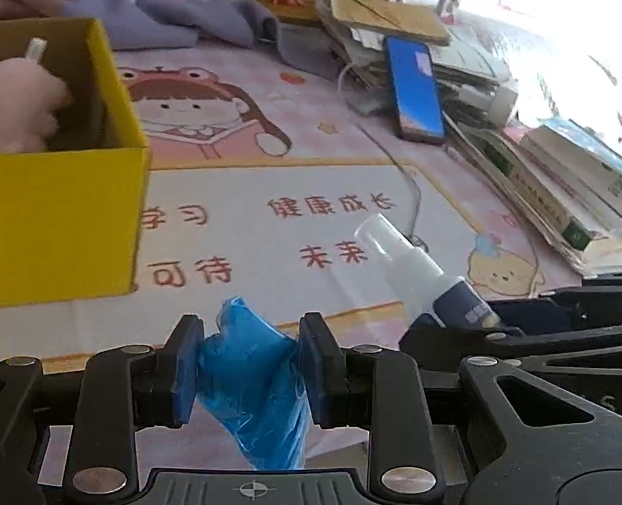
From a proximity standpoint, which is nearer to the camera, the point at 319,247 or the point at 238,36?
the point at 319,247

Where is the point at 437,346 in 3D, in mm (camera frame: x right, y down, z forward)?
(50, 38, 202)

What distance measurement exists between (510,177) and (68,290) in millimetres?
545

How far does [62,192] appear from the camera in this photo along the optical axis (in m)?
0.256

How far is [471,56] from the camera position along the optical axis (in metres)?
0.758

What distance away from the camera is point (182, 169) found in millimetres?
464

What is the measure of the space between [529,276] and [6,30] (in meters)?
0.539

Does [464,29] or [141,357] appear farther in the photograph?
[464,29]

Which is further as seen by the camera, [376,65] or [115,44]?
[376,65]

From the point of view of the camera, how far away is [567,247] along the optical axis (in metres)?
0.555

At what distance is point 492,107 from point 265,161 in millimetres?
342

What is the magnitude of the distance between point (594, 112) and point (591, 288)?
1.434 meters

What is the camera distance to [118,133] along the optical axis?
0.304 meters

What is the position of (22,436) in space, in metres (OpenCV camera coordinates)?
(-0.045, 0.031, 0.071)

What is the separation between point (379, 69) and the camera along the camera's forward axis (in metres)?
0.706

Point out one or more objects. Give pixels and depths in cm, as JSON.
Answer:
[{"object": "lit blue screen", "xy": [417, 90], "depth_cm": 67.5}, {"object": "purple cloth", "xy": [149, 13], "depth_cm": 63.1}, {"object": "pink plush toy", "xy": [15, 111], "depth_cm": 33.5}, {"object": "crumpled blue plastic bag", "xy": [255, 390], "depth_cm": 13.3}]

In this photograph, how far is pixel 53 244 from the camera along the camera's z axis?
0.910 ft

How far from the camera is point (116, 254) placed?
308 millimetres
